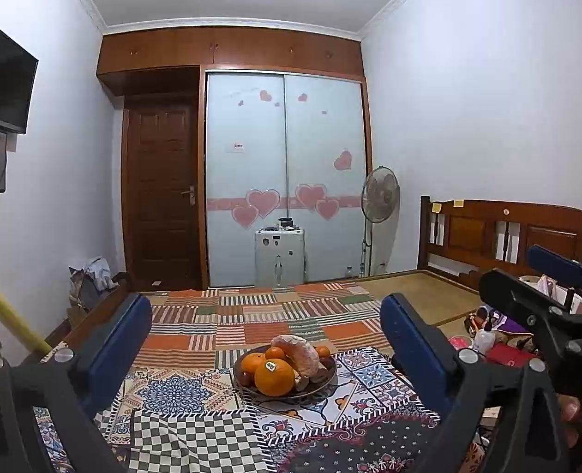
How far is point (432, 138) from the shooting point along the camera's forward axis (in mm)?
1713

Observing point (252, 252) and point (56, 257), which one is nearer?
point (56, 257)

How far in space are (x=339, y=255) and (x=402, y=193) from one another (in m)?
0.826

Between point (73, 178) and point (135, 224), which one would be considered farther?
point (135, 224)

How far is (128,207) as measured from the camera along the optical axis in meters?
2.662

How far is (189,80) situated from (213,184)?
1133 mm

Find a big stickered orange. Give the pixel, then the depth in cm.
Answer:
[274, 377], 41.7 cm

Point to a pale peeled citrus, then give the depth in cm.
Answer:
[303, 354], 46.6 cm

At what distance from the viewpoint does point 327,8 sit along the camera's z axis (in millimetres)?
1900

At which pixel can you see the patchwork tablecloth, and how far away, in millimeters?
(192,434), 336 millimeters

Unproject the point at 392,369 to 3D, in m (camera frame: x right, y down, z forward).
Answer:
(0.211, 0.273, 0.511)

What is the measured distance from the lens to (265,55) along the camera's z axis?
2.197m

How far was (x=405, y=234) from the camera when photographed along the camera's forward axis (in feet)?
7.086

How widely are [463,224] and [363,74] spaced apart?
1836 millimetres

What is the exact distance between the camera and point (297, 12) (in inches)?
77.96

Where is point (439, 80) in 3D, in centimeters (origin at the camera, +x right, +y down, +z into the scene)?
(103.0, -101.9, 150.8)

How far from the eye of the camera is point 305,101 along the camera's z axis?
237.3 centimetres

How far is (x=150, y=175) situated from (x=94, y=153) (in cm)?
70.0

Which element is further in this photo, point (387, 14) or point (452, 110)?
point (387, 14)

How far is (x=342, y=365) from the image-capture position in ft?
1.812
